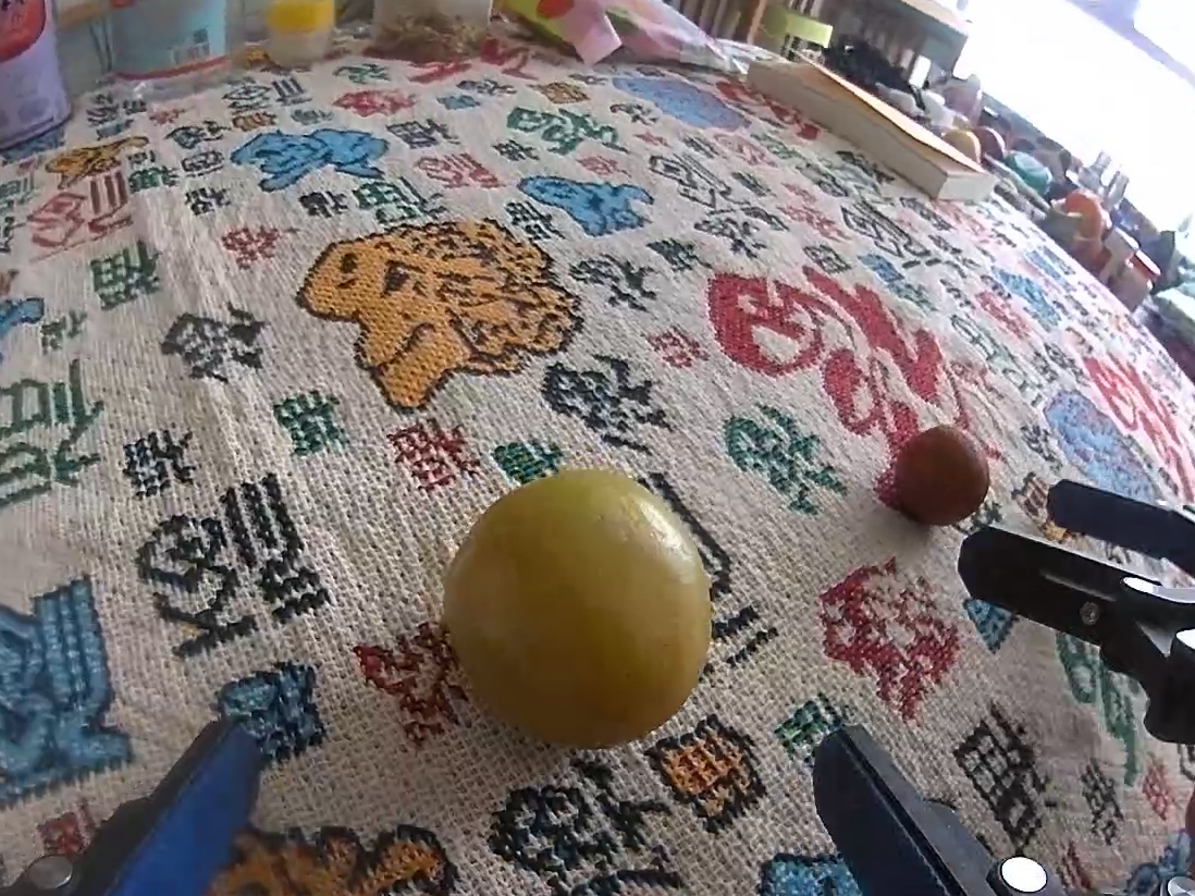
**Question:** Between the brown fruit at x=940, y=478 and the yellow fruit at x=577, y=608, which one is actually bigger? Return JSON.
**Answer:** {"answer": "yellow fruit"}

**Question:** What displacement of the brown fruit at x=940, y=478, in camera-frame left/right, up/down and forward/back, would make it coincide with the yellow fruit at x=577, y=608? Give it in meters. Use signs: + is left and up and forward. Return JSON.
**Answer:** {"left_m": 0.117, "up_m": -0.030, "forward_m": -0.068}

